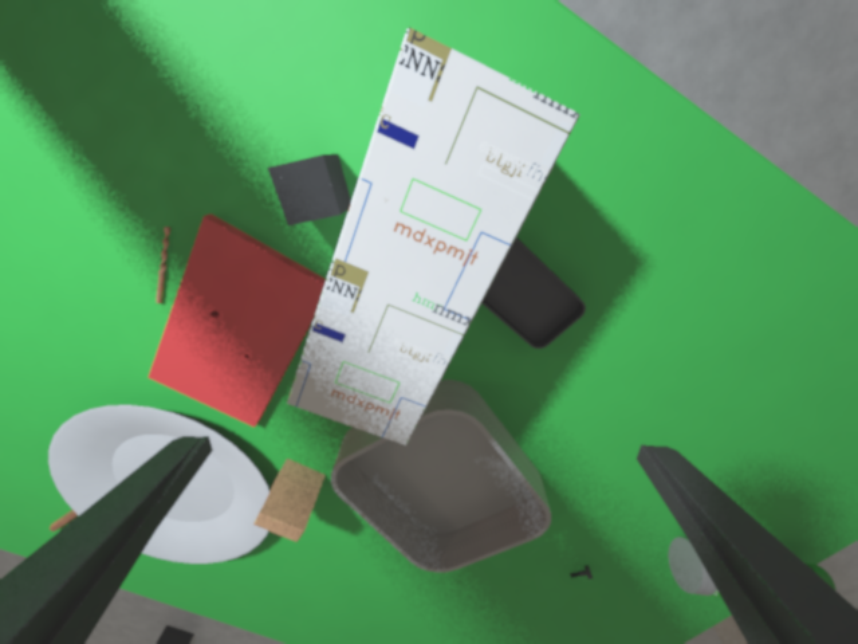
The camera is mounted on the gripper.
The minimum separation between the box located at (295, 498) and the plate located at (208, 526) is 0.6 centimetres.
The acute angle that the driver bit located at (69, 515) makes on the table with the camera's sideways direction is 36°.
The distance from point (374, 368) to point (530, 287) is 13.9 centimetres.
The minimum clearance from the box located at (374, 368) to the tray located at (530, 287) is 0.7 centimetres.
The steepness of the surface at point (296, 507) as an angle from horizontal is 90°.
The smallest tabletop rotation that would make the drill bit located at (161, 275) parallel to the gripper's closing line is 68°.
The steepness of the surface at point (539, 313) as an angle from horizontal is 0°.
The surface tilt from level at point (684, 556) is 90°.
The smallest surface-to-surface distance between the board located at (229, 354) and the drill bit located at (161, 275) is 1.1 centimetres.
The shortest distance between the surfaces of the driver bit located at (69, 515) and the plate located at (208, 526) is 2.3 centimetres.
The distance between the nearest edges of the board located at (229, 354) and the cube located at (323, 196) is 3.3 centimetres.
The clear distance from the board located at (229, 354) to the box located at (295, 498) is 4.6 centimetres.
